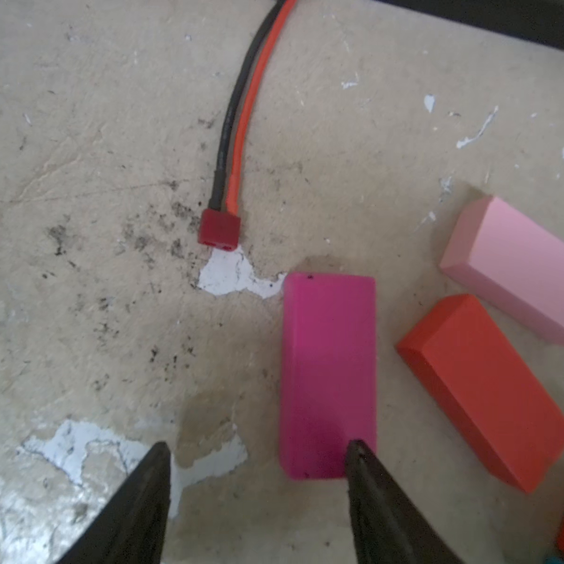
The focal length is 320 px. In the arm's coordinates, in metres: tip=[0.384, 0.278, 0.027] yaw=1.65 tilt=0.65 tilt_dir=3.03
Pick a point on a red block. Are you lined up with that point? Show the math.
Red block: at (485, 390)
Spot straight below the gripper: (247, 445)
Error right in the picture: about 0.081 m
Error up in the picture: about 0.018 m
Picture right, in the arm's axes = (cos(yaw), sin(yaw)) = (cos(1.65), sin(1.65)) = (-0.079, 0.997)
Picture up, in the arm's axes = (-sin(yaw), cos(yaw)) = (-0.997, -0.079)
Move = error right * picture right + error up * picture up = 0.081 * (-0.079, 0.997) + 0.018 * (-0.997, -0.079) = (-0.024, 0.079) m
Target = tip + move = (0.384, 0.278) + (-0.024, 0.079) = (0.360, 0.357) m
Distance to move = sqrt((-0.024)^2 + 0.079^2) = 0.083 m
Lined up (within 0.02 m)? 0.083 >= 0.02, so no
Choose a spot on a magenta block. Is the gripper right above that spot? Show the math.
Magenta block: at (328, 376)
Spot straight below the gripper: (247, 445)
Error right in the picture: about 0.025 m
Error up in the picture: about 0.023 m
Picture right, in the arm's axes = (cos(yaw), sin(yaw)) = (cos(1.65), sin(1.65)) = (-0.079, 0.997)
Picture up, in the arm's axes = (-sin(yaw), cos(yaw)) = (-0.997, -0.079)
Move = error right * picture right + error up * picture up = 0.025 * (-0.079, 0.997) + 0.023 * (-0.997, -0.079) = (-0.025, 0.023) m
Target = tip + move = (0.384, 0.278) + (-0.025, 0.023) = (0.359, 0.301) m
Distance to move = sqrt((-0.025)^2 + 0.023^2) = 0.034 m
Lined up (within 0.02 m)? 0.034 >= 0.02, so no
